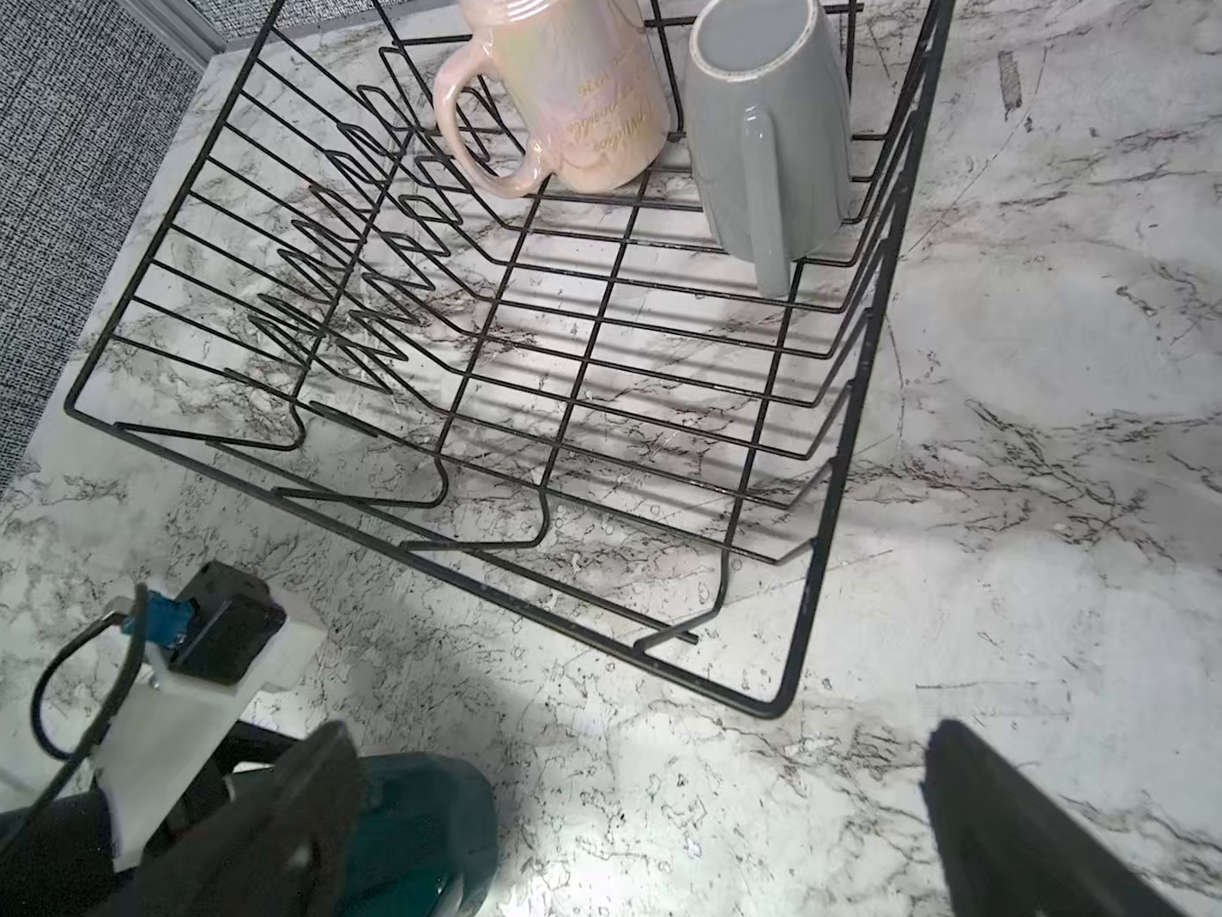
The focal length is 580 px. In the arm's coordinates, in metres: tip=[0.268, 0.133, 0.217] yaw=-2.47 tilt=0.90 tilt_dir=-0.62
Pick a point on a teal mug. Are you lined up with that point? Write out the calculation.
Teal mug: pixel (415, 835)
Spot straight below the gripper: (729, 721)
Gap right in the image ≈ -0.142 m
Gap up in the image ≈ -0.043 m
Image right, in the arm's axes = (cos(yaw), sin(yaw)) = (cos(-2.47), sin(-2.47)) = (-0.783, -0.622)
Image up, in the arm's axes = (-sin(yaw), cos(yaw)) = (0.622, -0.783)
Move = gap right * image right + gap up * image up = -0.142 * (-0.783, -0.622) + (-0.043) * (0.622, -0.783) = (0.084, 0.122) m
Target = tip + move = (0.268, 0.133) + (0.084, 0.122) = (0.352, 0.255) m
Distance to move = sqrt(0.084^2 + 0.122^2) = 0.148 m
Lined up (within 0.02 m)? 0.148 >= 0.02, so no
